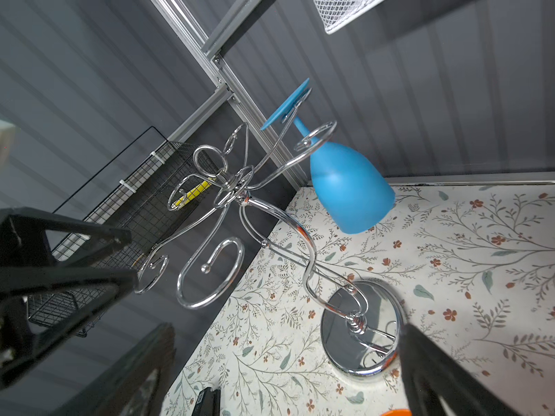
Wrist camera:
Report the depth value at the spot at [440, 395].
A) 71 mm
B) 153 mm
A)
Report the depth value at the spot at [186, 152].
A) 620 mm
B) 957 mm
A)
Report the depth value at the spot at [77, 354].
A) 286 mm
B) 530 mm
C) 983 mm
B)
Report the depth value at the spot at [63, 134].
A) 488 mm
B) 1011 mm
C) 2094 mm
A)
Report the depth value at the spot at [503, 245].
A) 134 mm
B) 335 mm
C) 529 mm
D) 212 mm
B)
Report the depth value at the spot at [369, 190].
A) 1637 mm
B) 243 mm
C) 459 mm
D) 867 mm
B)
